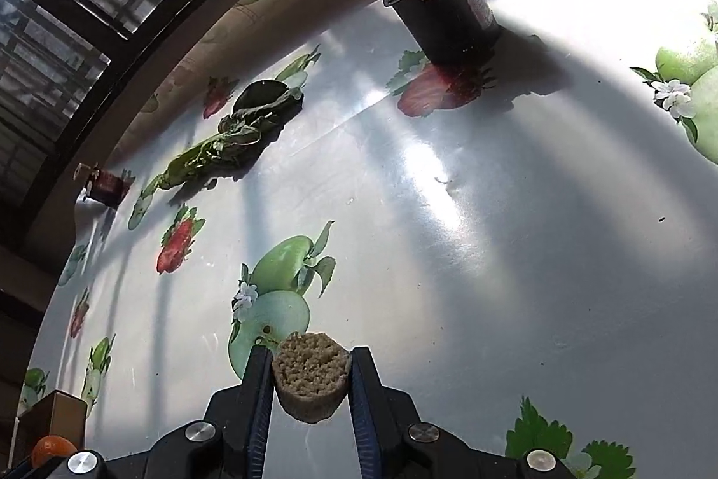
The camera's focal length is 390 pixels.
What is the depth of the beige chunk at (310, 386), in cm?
12.1
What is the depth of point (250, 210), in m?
0.29
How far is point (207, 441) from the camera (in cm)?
7.4
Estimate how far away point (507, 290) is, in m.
0.13
